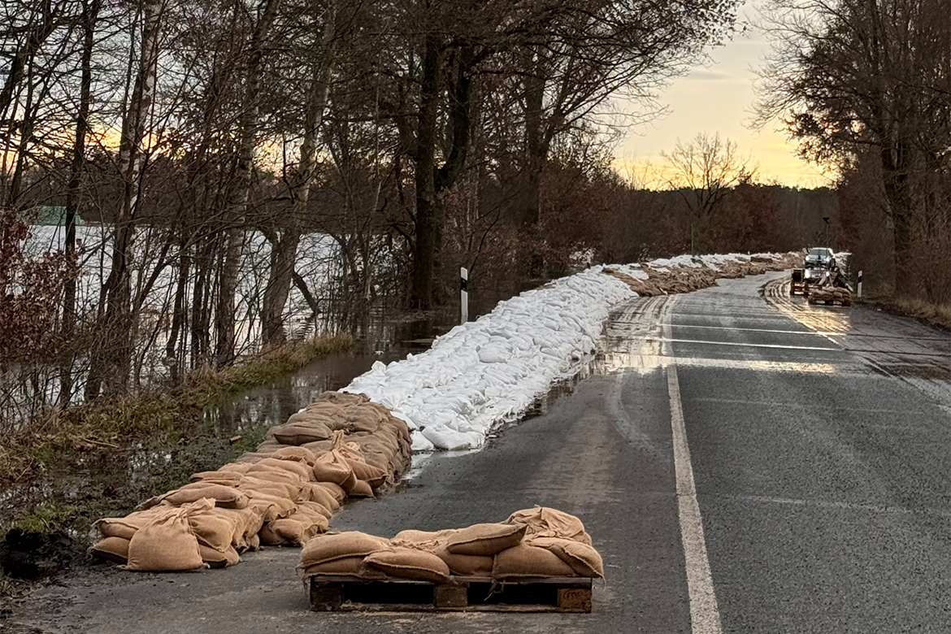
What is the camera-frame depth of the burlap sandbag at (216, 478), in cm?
704.3
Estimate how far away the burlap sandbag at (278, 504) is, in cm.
668.4
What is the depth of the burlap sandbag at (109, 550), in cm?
593.4
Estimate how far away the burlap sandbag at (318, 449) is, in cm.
821.9
